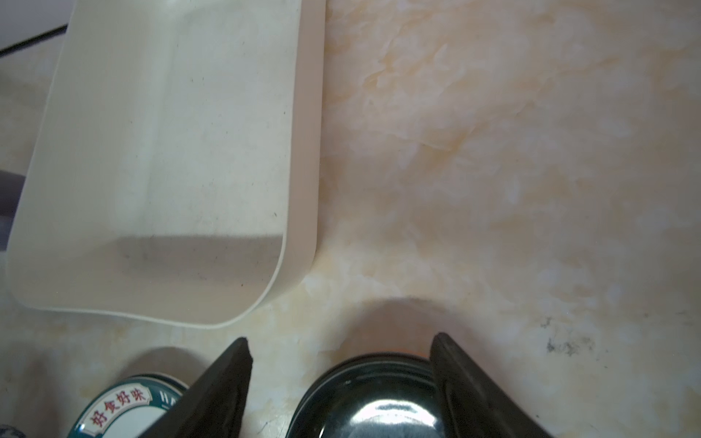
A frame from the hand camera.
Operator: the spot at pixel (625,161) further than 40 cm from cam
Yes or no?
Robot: no
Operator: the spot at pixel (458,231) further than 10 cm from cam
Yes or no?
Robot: yes
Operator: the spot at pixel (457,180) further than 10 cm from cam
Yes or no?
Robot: yes
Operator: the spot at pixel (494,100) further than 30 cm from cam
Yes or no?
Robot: no
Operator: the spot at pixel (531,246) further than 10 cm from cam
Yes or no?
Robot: yes
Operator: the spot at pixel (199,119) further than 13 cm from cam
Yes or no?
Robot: yes
